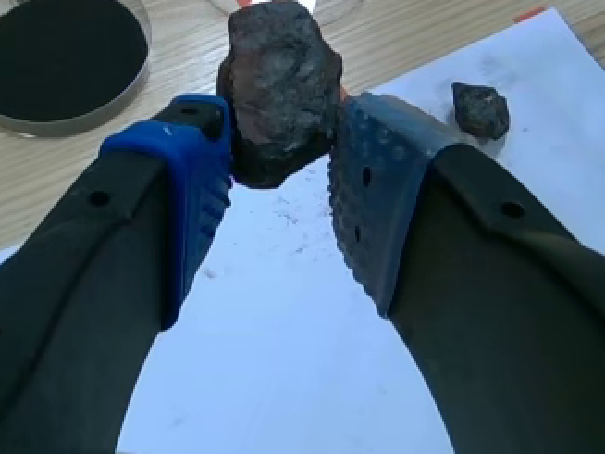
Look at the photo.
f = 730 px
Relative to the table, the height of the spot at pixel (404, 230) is 152 mm.
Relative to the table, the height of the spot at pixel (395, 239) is 150 mm.
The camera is 264 mm above the table.
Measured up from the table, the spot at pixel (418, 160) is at 163 mm.
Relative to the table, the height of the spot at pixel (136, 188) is 167 mm.
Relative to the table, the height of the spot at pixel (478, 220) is 173 mm.
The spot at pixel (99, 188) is 166 mm above the table.
